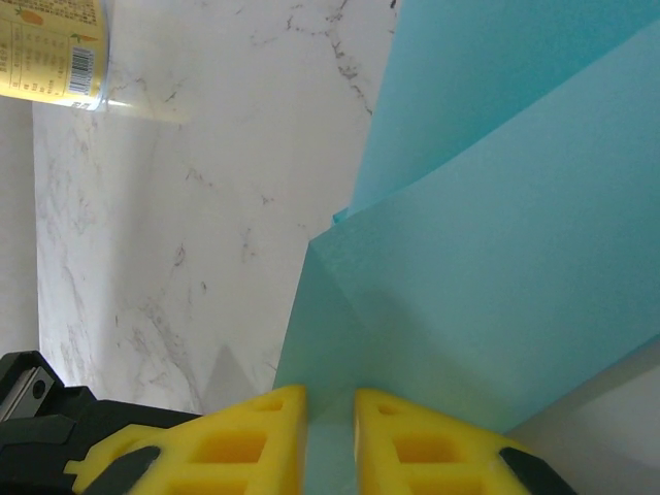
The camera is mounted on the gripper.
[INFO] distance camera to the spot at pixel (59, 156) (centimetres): 38.2
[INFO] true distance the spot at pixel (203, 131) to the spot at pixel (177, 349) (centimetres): 10.0
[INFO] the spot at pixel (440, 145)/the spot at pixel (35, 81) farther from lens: spot at pixel (35, 81)
